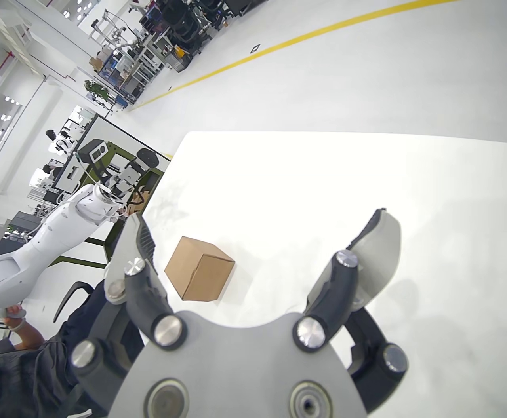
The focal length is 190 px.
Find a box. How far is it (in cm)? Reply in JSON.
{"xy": [198, 269], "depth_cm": 31.3}
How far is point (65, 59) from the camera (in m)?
3.974
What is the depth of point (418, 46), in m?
0.940
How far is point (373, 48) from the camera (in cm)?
113.5
